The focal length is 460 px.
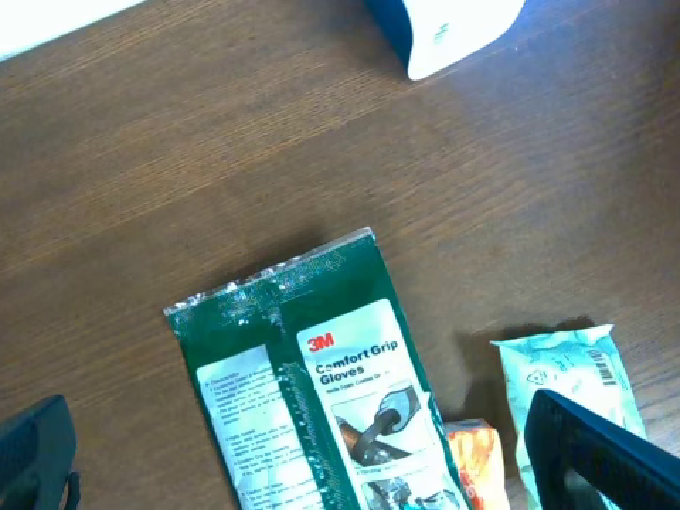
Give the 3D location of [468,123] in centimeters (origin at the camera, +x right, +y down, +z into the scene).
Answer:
(9.0, -9.2, 33.2)

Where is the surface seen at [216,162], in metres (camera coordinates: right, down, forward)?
(-0.086, -0.064, 0.313)

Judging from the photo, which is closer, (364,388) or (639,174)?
(364,388)

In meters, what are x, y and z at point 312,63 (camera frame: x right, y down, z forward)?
(-0.020, -0.138, 0.329)

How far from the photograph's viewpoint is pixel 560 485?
8.5cm

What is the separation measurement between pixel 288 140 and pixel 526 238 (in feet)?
0.58

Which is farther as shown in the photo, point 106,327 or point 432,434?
point 106,327

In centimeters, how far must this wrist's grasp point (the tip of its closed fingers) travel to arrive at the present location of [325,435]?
18.8

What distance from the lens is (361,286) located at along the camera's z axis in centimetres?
27.8

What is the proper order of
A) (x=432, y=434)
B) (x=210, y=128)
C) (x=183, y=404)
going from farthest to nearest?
(x=210, y=128) → (x=183, y=404) → (x=432, y=434)

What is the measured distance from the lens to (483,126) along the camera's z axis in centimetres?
33.3

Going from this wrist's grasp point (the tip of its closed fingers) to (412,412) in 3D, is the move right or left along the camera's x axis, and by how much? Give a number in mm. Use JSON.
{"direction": "right", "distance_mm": 50}

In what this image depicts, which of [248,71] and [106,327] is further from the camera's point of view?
[248,71]

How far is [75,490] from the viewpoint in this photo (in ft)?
0.90

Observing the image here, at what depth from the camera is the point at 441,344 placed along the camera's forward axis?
0.31m

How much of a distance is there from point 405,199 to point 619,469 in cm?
25.9

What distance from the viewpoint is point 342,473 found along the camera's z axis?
0.27 metres

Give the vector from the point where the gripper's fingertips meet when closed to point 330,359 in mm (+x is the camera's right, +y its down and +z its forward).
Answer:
(3, 28, 178)

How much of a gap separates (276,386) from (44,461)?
0.20 m

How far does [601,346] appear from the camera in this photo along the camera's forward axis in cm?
30.5

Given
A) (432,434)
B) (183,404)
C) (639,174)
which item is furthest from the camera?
(639,174)

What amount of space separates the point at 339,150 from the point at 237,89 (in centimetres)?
8.5

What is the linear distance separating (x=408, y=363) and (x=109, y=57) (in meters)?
0.29

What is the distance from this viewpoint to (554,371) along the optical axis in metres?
0.28

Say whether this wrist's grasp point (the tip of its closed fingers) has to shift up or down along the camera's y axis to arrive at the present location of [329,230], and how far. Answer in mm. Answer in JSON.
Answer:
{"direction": "up", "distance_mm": 51}

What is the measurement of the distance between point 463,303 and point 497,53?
0.18 meters

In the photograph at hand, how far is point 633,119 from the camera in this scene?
0.34 m
